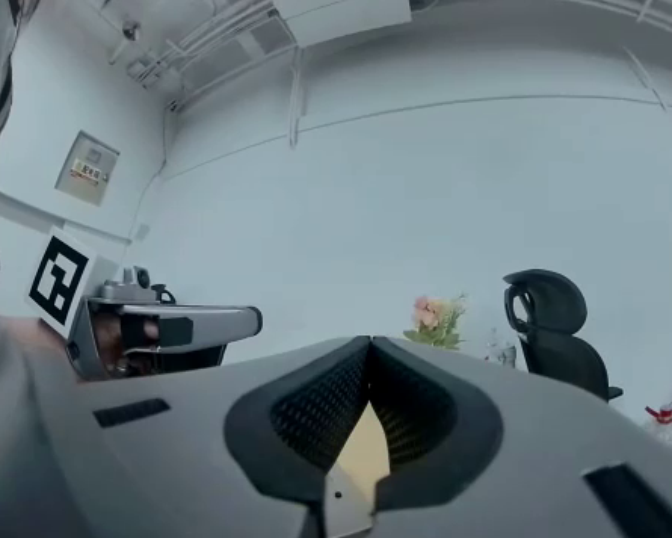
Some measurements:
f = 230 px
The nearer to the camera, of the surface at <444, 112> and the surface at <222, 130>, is the surface at <444, 112>.
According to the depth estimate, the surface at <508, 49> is 0.806 meters from the camera.
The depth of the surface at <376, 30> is 1.252 meters.
